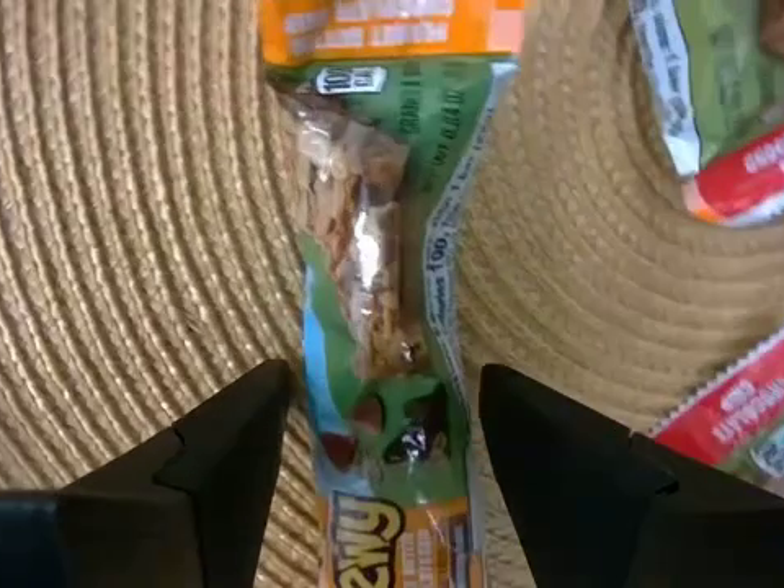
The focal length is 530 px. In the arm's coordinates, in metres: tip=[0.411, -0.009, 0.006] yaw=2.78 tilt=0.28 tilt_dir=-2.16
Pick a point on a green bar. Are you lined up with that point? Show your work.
Green bar: pixel (383, 311)
Where the gripper would land: (394, 390)
Offset right in the picture: about -0.005 m
Offset up in the picture: about 0.018 m
Picture right, in the arm's axes = (cos(yaw), sin(yaw)) = (cos(2.78), sin(2.78)) = (-0.935, 0.354)
Picture up, in the arm's axes = (-sin(yaw), cos(yaw)) = (-0.354, -0.935)
Move = offset right * picture right + offset up * picture up = -0.005 * (-0.935, 0.354) + 0.018 * (-0.354, -0.935) = (-0.002, -0.019) m
Goal = tip + move = (0.411, -0.009) + (-0.002, -0.019) = (0.409, -0.028) m
Length of the move = sqrt((-0.002)^2 + (-0.019)^2) = 0.019 m
Lined up (within 0.02 m)? 0.019 < 0.02, so yes
